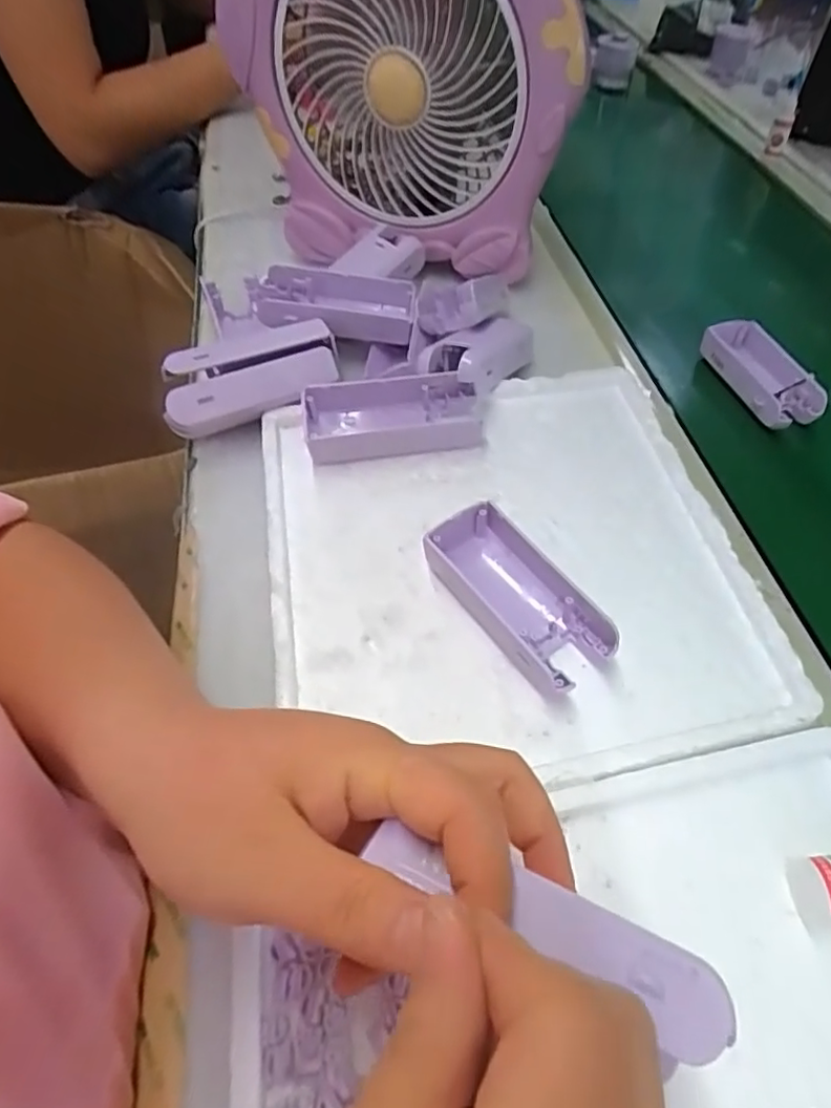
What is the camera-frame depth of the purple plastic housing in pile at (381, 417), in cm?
40.8
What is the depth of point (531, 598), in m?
0.316
